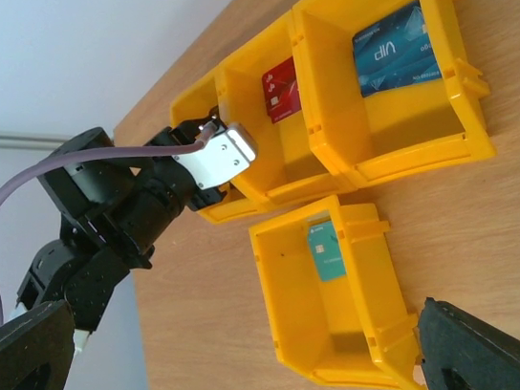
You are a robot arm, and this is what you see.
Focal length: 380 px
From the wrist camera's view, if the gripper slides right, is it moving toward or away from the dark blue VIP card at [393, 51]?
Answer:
Toward
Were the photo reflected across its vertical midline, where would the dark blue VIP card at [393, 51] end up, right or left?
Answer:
Left
